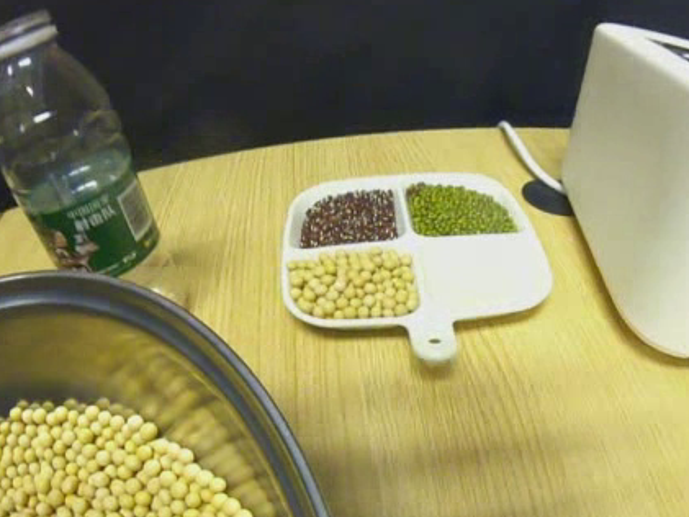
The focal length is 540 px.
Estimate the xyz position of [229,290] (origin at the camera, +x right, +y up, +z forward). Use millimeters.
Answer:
(-66, -19, 296)

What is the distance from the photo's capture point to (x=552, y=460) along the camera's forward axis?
7.17 inches

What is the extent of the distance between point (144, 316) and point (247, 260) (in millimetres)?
166

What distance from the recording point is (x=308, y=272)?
0.900ft

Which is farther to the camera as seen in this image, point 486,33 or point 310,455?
point 486,33

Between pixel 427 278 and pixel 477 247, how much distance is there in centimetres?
4.2

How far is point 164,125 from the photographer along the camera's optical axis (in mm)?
464

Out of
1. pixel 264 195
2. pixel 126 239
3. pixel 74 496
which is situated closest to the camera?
pixel 74 496

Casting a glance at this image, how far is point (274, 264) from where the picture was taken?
31.4 cm

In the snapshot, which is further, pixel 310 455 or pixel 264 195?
pixel 264 195

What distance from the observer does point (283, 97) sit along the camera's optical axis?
1.539 ft

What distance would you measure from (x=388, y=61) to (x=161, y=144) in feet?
0.738

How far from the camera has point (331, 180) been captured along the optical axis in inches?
15.85

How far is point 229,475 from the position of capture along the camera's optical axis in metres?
0.163

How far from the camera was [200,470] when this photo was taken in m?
0.168

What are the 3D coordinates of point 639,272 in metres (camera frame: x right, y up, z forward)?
(0.142, 0.000, 0.228)

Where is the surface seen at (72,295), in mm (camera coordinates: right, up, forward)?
(-93, -8, 163)

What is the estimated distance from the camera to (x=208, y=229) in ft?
1.173

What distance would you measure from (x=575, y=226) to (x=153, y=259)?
260 millimetres

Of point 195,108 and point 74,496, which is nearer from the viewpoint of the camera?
point 74,496

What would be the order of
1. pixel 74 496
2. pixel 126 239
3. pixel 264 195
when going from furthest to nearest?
pixel 264 195, pixel 126 239, pixel 74 496

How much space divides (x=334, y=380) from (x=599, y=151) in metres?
0.221

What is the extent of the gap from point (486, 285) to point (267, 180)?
0.219 m
